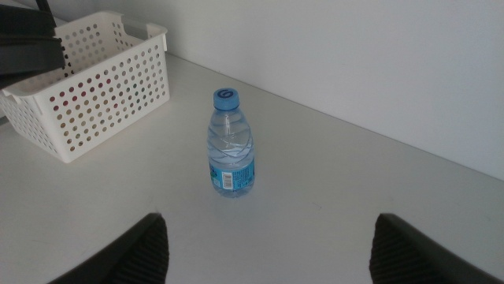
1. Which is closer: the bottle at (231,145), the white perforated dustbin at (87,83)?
Pretty sure it's the bottle.
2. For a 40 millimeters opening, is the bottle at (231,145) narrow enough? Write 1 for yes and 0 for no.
0
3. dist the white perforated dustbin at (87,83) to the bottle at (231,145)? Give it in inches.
I get 10.0 inches.
